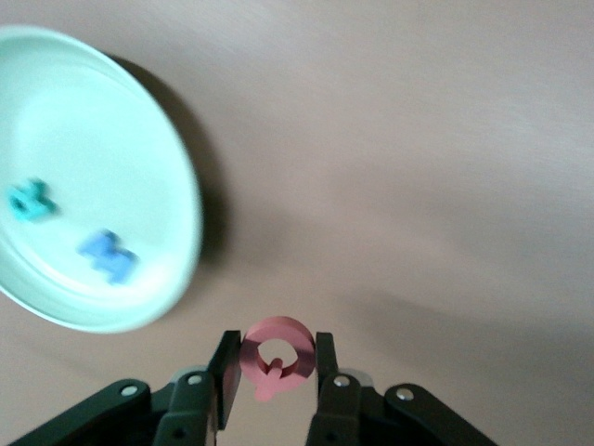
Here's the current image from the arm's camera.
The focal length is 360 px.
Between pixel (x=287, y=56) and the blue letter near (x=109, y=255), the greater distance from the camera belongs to the blue letter near (x=109, y=255).
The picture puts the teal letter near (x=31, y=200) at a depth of 25.6 cm.
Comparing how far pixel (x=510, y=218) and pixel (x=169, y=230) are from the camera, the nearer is pixel (x=510, y=218).
